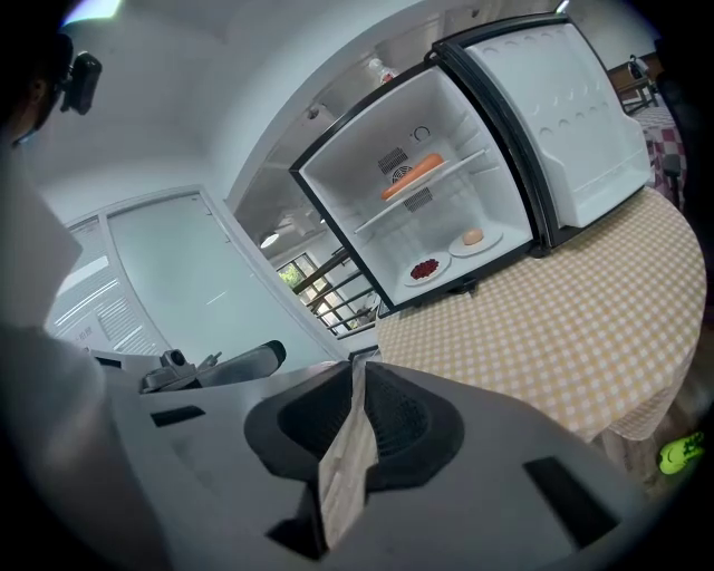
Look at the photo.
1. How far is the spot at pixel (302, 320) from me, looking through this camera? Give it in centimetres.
That's 156.3 centimetres.
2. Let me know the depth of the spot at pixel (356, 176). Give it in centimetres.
That's 49.1 centimetres.
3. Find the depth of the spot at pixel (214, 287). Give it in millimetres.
About 1101 millimetres.
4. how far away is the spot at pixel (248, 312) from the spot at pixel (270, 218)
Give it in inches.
Looks like 113.9 inches.
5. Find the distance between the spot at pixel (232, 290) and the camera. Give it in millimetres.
1209 millimetres.
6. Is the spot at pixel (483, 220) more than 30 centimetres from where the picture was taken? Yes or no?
Yes
